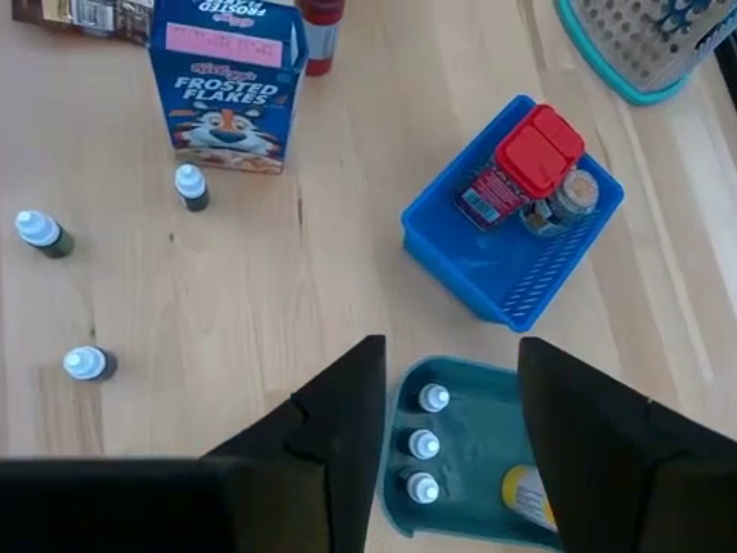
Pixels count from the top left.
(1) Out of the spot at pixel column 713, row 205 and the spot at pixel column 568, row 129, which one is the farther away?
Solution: the spot at pixel column 713, row 205
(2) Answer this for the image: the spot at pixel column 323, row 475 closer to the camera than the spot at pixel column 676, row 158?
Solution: yes
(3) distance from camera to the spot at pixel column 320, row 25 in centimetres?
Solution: about 34.8cm
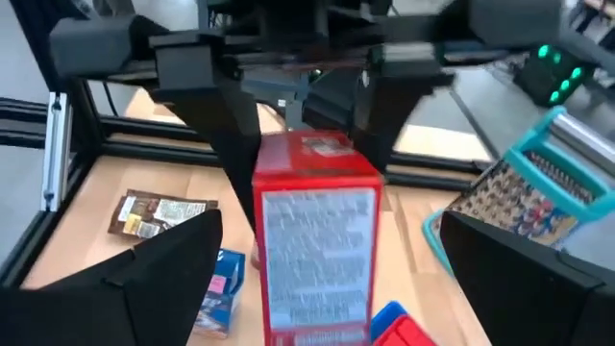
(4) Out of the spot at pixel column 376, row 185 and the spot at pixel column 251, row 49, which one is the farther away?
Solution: the spot at pixel column 251, row 49
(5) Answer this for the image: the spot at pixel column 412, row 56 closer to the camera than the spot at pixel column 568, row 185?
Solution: yes
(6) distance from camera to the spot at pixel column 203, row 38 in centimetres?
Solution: about 11.5cm
